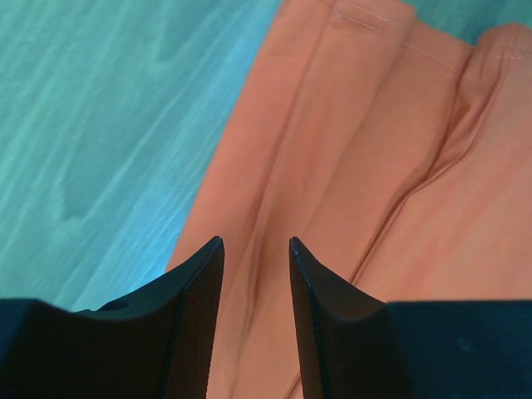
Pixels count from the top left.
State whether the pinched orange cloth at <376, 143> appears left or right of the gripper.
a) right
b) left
a
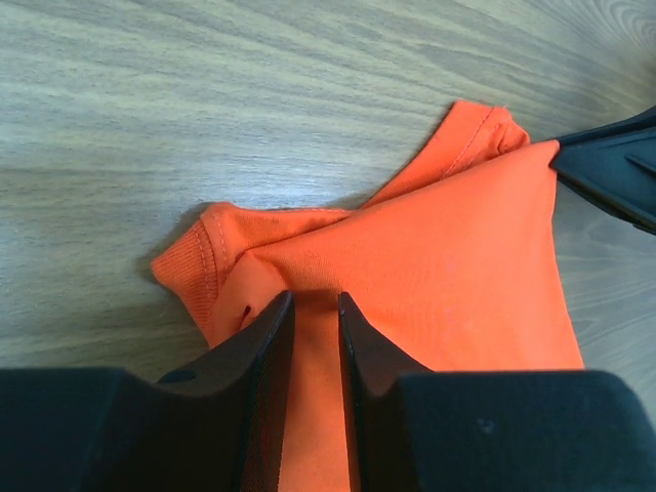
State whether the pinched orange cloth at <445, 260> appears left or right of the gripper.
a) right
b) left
a
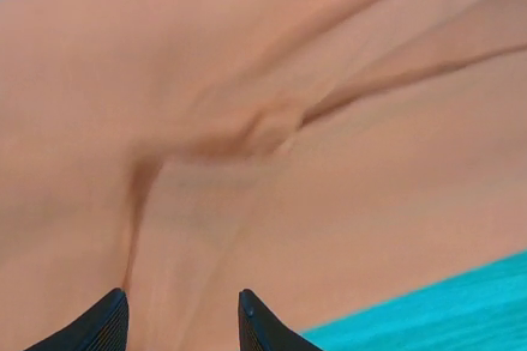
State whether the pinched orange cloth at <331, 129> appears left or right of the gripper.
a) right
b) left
a
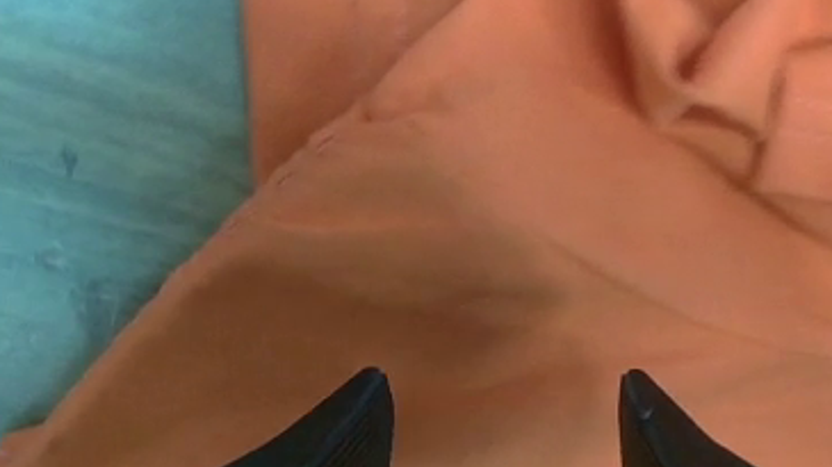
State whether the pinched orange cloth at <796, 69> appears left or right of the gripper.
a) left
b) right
b
